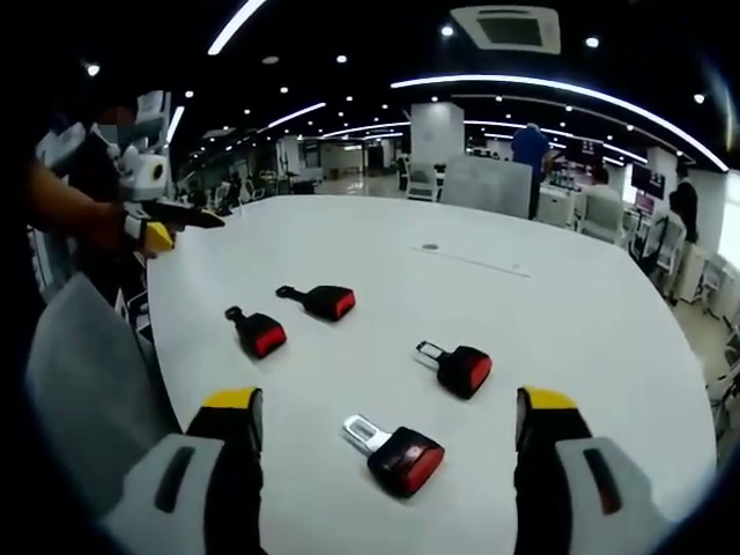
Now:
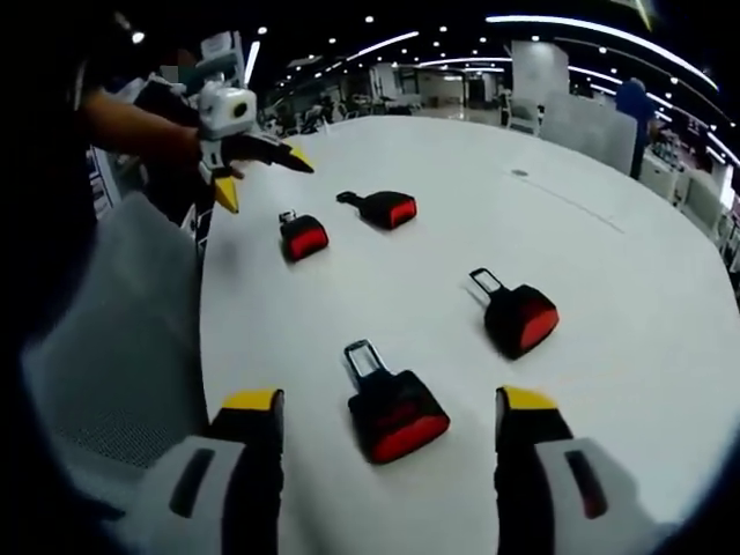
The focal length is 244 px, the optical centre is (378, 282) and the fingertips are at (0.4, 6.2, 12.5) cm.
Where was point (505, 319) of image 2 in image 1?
[454, 374]
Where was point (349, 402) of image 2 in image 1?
[368, 462]
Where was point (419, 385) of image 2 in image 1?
[414, 433]
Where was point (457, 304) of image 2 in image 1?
[411, 372]
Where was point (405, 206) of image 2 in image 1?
[345, 299]
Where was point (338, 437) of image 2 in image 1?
[365, 492]
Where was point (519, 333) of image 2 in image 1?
[468, 380]
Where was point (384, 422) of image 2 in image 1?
[400, 465]
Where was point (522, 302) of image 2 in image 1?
[462, 358]
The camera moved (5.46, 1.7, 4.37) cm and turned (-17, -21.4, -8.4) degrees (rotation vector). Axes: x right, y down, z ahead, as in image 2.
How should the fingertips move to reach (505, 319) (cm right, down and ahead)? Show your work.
Match in image 1: (454, 374)
Lens distortion: too large to triangulate
Depth by eye ≈ 15.4 cm
Right of the camera ≈ 9.0 cm
Down from the camera ≈ 2.6 cm
From the fingertips = (right, down, depth) - fingertips = (9.0, 2.6, 15.4) - (0.4, 6.2, 12.5) = (8.6, -3.6, 2.9) cm
Between the fingers? no
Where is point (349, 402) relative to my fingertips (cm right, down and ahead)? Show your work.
Match in image 1: (368, 462)
Lens distortion: too large to triangulate
Depth by eye ≈ 13.2 cm
Right of the camera ≈ -1.7 cm
Down from the camera ≈ 7.2 cm
From the fingertips = (right, down, depth) - fingertips = (-1.7, 7.2, 13.2) - (0.4, 6.2, 12.5) = (-2.1, 1.0, 0.7) cm
Between the fingers? maybe
